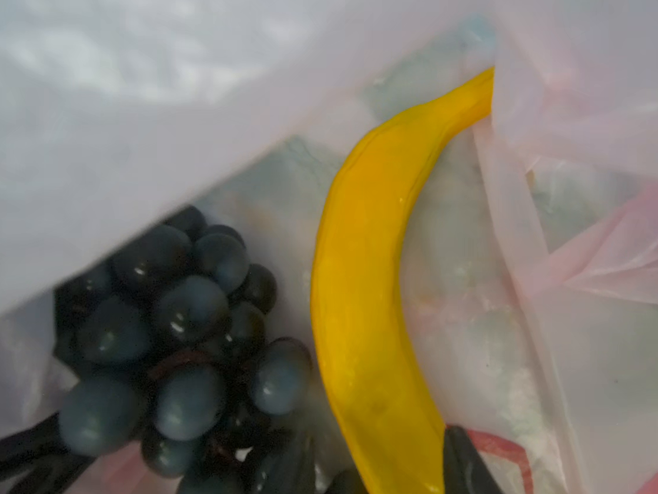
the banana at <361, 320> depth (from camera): 114 millimeters
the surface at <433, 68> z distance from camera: 137 millimeters
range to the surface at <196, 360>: 116 millimeters
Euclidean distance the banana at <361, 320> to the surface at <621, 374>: 86 millimeters
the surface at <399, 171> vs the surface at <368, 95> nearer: The surface at <399, 171>
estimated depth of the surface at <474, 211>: 132 millimeters
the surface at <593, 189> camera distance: 123 millimeters
